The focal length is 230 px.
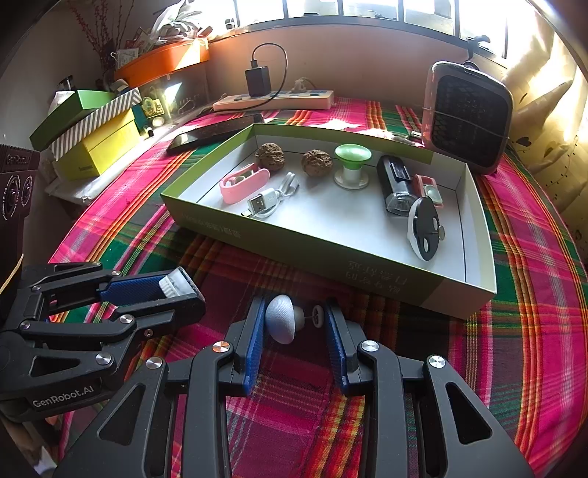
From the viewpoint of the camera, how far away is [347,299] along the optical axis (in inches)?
5.16

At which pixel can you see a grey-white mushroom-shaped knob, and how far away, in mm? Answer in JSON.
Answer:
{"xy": [281, 318], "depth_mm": 103}

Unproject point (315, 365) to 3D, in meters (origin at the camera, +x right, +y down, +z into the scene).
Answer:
(0.012, 0.063, 0.108)

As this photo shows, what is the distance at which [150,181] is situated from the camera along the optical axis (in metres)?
0.257

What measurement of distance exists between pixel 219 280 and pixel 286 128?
177 mm

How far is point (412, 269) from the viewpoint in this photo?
0.098 m

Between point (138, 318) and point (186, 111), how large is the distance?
60.1 cm

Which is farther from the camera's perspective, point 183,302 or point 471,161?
point 471,161

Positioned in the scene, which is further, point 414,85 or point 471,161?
point 414,85

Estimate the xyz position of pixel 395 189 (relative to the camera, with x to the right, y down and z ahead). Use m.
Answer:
(0.081, -0.045, 0.161)

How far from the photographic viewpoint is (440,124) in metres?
0.197

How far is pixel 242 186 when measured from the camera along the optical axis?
18.9cm

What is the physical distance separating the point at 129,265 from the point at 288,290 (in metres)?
0.146

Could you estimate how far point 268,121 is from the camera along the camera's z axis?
1.103 ft

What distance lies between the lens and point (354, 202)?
184 millimetres

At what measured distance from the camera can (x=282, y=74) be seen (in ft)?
1.502

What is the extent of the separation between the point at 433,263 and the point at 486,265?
1.65 inches
